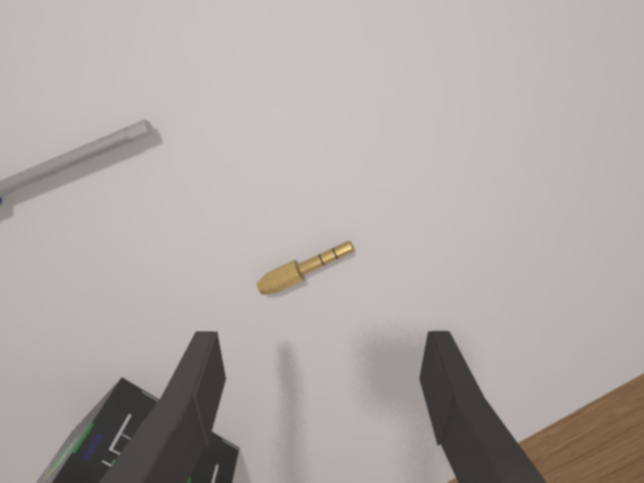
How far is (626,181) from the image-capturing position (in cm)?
18.2

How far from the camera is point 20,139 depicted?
6.74 inches

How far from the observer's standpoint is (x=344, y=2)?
0.152 metres

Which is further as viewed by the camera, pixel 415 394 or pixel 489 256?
pixel 415 394

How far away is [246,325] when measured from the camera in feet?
0.694

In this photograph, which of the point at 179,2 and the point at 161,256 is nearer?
the point at 179,2

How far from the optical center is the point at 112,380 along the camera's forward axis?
22.6cm

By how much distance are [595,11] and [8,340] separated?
1.087ft

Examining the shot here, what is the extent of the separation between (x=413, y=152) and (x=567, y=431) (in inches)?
69.88

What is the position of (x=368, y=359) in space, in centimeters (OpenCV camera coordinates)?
(2.8, 7.0, 22.2)

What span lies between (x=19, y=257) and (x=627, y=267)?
0.318 m

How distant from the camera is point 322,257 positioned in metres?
0.187

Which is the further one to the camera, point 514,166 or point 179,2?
point 514,166

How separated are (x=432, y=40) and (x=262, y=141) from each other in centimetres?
8.4

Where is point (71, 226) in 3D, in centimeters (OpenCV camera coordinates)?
(-12.4, -0.7, 18.8)

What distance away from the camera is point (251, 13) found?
0.503 ft

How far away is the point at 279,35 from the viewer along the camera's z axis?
0.157m
